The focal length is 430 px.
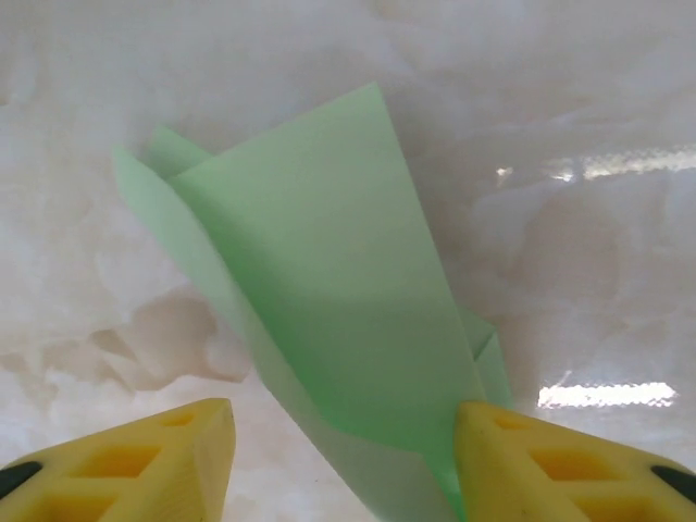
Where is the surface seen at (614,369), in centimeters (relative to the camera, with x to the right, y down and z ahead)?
(6.2, 2.4, 9.5)

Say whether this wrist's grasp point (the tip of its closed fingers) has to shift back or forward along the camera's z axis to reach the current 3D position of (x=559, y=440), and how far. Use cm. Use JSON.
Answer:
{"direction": "back", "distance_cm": 2.2}

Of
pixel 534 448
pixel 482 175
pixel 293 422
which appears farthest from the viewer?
pixel 293 422

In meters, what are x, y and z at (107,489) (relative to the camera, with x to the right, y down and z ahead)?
(-0.032, 0.031, 0.058)

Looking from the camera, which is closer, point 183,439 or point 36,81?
point 183,439

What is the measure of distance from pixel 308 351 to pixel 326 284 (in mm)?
17

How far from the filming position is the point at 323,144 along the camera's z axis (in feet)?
0.29

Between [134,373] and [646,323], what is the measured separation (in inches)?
5.13

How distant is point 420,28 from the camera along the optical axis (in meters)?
0.09

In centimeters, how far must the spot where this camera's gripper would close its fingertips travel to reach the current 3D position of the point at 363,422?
0.8

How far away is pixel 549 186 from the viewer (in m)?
0.09

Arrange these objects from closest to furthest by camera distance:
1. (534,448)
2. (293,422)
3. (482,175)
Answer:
(534,448) → (482,175) → (293,422)

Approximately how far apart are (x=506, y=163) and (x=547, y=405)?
2.26 inches

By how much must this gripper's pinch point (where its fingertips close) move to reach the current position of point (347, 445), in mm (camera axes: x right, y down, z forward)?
(1, 10, 11)

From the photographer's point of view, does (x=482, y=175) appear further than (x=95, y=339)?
No

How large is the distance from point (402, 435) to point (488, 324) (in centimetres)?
3.2

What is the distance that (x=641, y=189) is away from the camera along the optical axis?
8.6 cm

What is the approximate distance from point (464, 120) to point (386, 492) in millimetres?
89

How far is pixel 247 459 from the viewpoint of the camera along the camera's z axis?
0.399 ft

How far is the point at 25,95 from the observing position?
0.349 ft

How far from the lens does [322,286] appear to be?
0.10 metres

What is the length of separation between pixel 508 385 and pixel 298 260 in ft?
0.19

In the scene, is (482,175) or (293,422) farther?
(293,422)

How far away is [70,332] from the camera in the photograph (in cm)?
12.3

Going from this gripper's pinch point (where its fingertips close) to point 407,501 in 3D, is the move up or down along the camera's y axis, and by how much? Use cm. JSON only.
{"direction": "down", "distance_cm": 2.3}

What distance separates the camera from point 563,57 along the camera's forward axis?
8.3cm

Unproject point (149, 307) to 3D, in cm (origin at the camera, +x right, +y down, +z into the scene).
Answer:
(-5.2, 1.1, 11.5)
